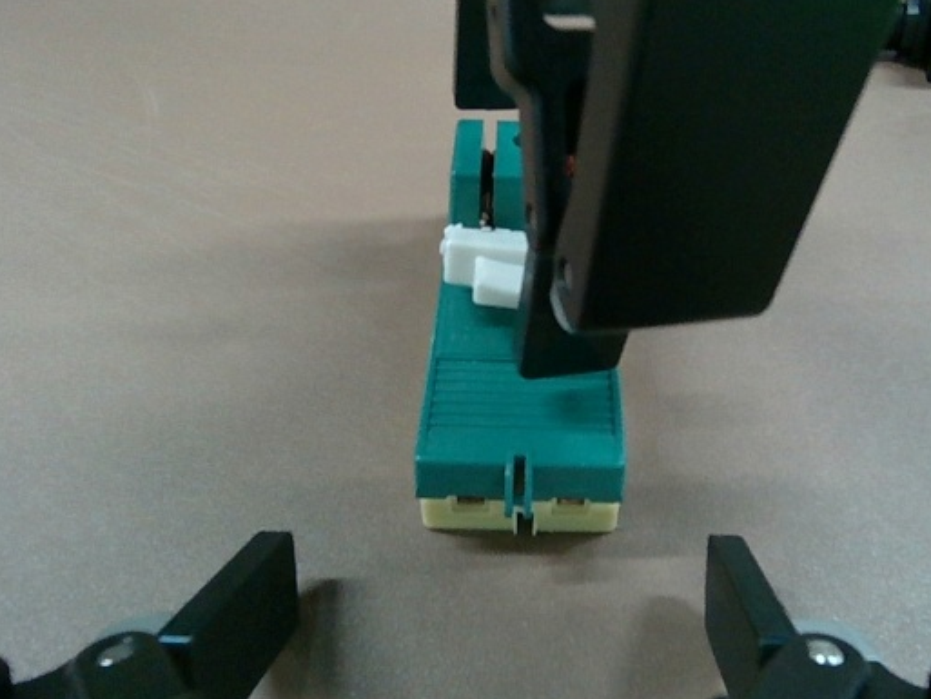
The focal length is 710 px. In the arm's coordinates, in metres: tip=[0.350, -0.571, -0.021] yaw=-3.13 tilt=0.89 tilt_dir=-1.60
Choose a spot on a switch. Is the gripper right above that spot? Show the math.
Switch: pixel (519, 411)
Where the gripper would land: (502, 575)
Error right in the picture ~ 0.004 m
Error up in the picture ~ 0.018 m
Picture right, in the arm's axes = (cos(yaw), sin(yaw)) = (cos(-3.13), sin(-3.13)) = (-1.000, -0.012)
Picture up, in the arm's axes = (-sin(yaw), cos(yaw)) = (0.012, -1.000)
Move = error right * picture right + error up * picture up = 0.004 * (-1.000, -0.012) + 0.018 * (0.012, -1.000) = (-0.004, -0.018) m
Target = tip + move = (0.350, -0.571) + (-0.004, -0.018) = (0.346, -0.589) m
Distance to move = sqrt((-0.004)**2 + (-0.018)**2) = 0.018 m
Lined up (within 0.02 m)? 0.018 < 0.02, so yes
